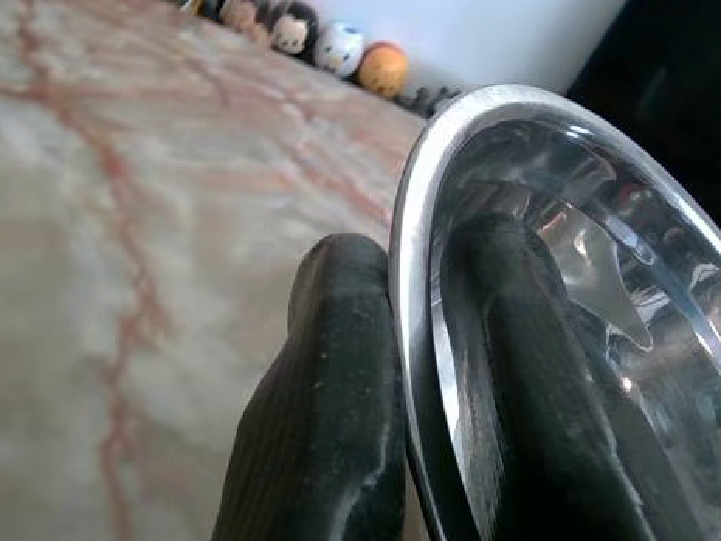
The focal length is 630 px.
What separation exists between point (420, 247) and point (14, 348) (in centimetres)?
19.6

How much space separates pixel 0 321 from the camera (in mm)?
231

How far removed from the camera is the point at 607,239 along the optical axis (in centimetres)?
17.0

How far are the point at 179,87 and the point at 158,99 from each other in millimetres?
39

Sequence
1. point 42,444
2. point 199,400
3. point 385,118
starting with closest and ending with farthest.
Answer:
point 42,444
point 199,400
point 385,118

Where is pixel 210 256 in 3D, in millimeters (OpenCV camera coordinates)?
(-77, -8, 321)

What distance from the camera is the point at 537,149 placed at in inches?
5.73

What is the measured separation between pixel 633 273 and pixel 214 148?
1.040 feet

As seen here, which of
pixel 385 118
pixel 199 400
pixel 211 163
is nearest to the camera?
pixel 199 400

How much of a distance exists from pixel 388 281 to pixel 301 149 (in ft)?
1.384

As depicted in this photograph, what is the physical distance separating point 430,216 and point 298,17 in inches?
48.88

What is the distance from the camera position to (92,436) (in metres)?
0.211

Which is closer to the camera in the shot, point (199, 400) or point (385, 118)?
point (199, 400)

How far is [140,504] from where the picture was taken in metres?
0.200

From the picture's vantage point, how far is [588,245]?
0.558ft

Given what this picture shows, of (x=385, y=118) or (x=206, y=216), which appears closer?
(x=206, y=216)

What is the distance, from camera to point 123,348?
0.812ft

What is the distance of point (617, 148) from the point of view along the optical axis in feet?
0.499

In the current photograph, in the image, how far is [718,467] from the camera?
0.166 metres

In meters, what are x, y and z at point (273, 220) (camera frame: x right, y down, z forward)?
(-0.053, -0.031, 0.379)

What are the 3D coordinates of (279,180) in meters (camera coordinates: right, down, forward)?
(-0.055, -0.062, 0.425)

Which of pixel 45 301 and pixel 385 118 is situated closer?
pixel 45 301

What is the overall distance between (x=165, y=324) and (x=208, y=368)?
28 mm
